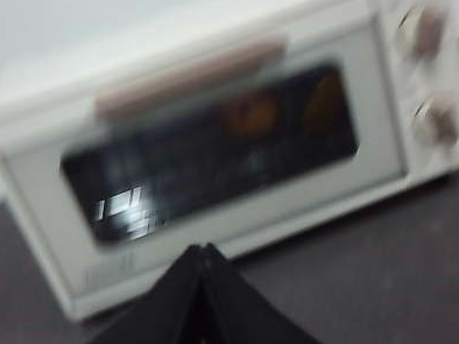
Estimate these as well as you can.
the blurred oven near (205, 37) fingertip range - 10.3 inches
